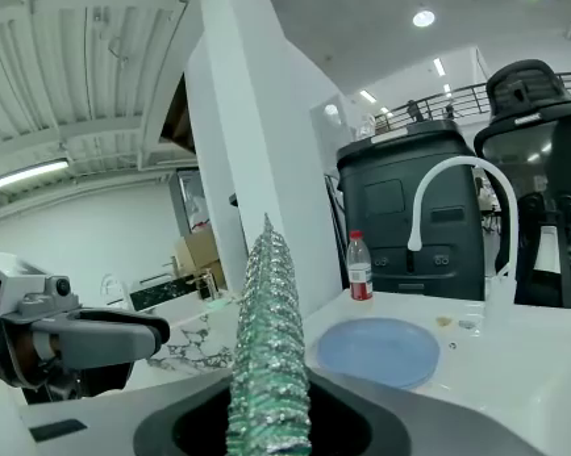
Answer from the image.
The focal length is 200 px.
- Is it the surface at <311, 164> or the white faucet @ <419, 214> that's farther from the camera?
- The surface at <311, 164>.
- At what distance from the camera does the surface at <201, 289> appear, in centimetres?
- About 99 centimetres.
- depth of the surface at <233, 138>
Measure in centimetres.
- 66 centimetres or so.
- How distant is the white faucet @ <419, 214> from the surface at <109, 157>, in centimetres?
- My estimate is 395 centimetres.
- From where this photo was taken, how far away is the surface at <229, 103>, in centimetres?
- It's 65 centimetres away.
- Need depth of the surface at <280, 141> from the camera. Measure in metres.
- Looks like 0.59 metres.
